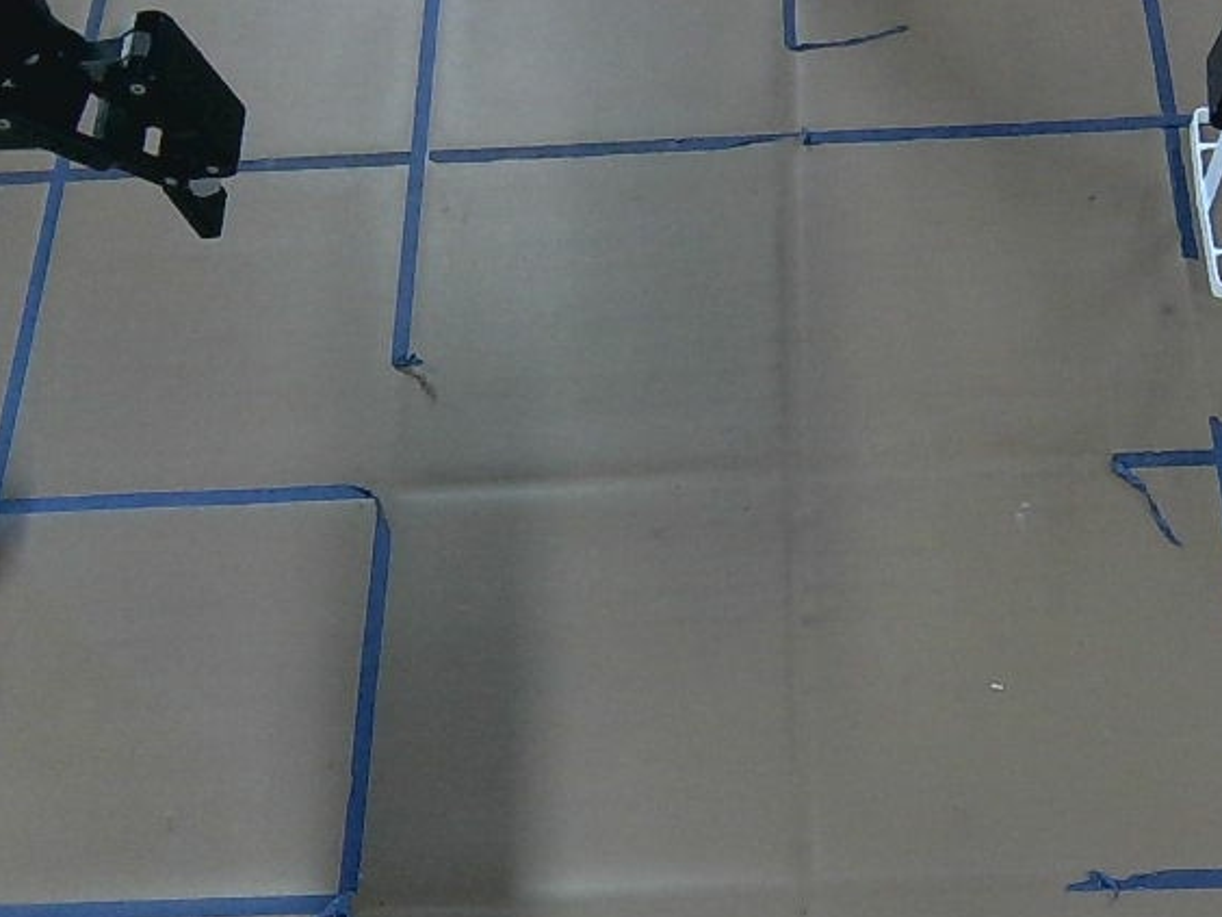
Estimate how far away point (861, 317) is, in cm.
92.5
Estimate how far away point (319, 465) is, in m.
0.906
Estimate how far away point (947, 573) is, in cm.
85.3
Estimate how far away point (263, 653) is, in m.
0.862
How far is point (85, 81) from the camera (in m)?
0.492
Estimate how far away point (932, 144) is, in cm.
97.8
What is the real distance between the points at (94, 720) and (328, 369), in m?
0.247
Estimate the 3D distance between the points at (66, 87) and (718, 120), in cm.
55.0
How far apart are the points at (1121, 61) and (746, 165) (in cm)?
25.6
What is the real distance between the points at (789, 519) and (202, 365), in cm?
38.2
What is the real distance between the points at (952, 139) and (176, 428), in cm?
51.9
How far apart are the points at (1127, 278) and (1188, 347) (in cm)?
5.9
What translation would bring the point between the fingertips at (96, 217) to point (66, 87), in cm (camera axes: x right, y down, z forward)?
3.1, -2.5, -9.2
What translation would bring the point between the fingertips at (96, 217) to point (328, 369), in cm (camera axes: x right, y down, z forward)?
-1.3, 2.8, 35.5
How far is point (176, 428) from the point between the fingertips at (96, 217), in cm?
35.8
